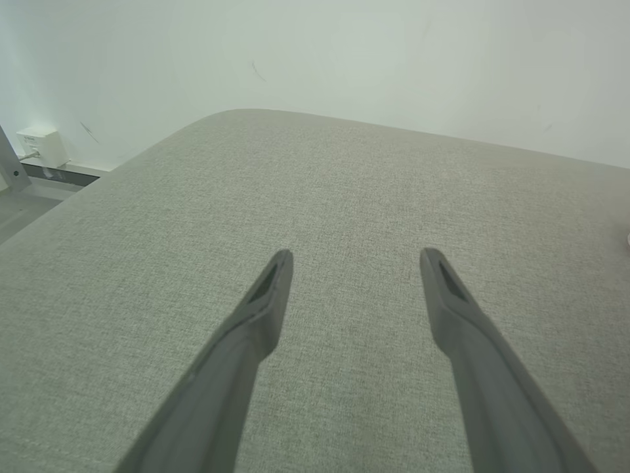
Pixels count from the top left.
[request] Depth of pixel (512, 273) from the viewer in cm? Answer in a sentence.
[reply] In camera coordinates, pixel (512, 273) has a depth of 21.8 cm.
[request] how far pixel (512, 273) from pixel (134, 117)
I need it in cm. Answer in a sentence.
[reply] The straight-line distance between pixel (512, 273) and pixel (134, 117) is 83.4 cm.
[request] Let me know the depth of pixel (342, 62). I need it in cm. Answer in a sentence.
[reply] The camera sees pixel (342, 62) at a depth of 59.3 cm.
[request] does the camera sit more than 16 cm from pixel (128, 185)
[reply] yes
[request] Camera distance of pixel (564, 322) in cm? Answer in a sentence.
[reply] Measured from the camera, pixel (564, 322) is 18.9 cm away.
[request] depth from camera for pixel (134, 117)
I need it in cm. Answer in a sentence.
[reply] The distance between the lens and pixel (134, 117) is 77.0 cm.
